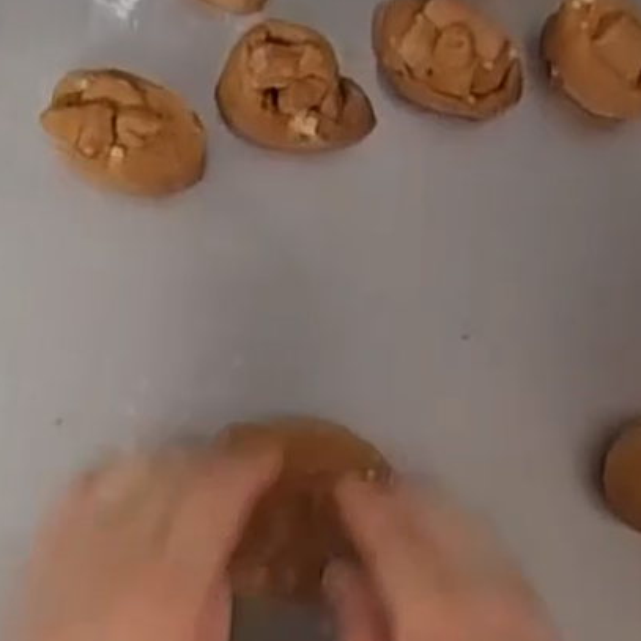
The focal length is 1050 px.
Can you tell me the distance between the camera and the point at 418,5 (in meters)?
0.445

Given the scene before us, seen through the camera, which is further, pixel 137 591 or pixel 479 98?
pixel 479 98

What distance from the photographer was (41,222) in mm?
464

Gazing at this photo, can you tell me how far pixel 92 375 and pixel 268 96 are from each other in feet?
0.478

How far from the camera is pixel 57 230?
18.29 inches

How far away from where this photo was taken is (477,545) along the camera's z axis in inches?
15.54

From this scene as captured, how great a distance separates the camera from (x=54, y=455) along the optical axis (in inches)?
18.24

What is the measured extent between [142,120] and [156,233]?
0.217ft

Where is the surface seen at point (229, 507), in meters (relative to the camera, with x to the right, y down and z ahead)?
(-0.032, 0.066, 0.377)

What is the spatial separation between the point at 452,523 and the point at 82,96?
0.736 feet

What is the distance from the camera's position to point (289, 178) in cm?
48.1

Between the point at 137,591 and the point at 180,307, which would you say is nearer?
the point at 137,591

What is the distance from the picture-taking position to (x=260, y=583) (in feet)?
1.486

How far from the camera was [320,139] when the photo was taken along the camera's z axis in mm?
446

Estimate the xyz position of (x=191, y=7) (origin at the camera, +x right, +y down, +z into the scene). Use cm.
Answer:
(-5.8, -14.0, 46.5)

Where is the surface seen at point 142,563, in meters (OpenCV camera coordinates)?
(-0.060, 0.082, 0.365)

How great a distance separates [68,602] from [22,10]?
255 millimetres

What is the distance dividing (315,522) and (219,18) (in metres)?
0.227

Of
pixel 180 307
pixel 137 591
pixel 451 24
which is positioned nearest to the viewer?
pixel 137 591

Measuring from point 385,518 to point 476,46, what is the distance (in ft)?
0.645

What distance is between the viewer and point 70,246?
0.466m

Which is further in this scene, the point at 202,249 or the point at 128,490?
the point at 202,249

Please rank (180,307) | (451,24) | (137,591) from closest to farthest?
(137,591)
(451,24)
(180,307)
